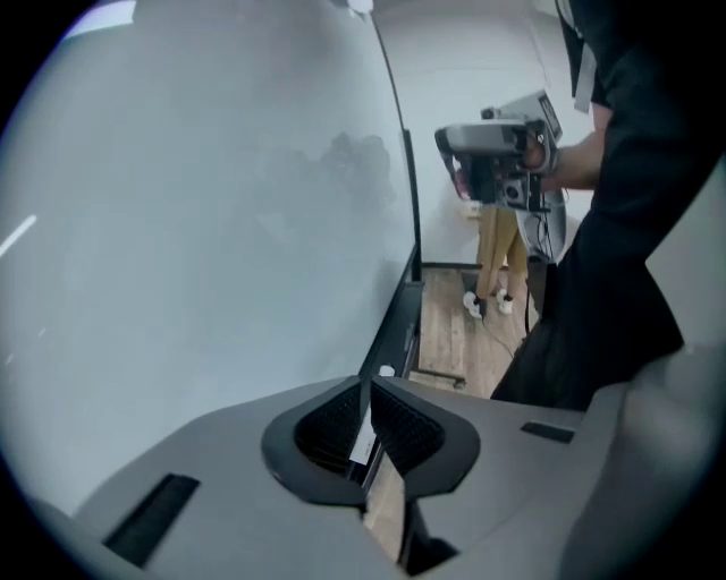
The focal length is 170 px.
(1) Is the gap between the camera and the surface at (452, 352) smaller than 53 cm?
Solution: no
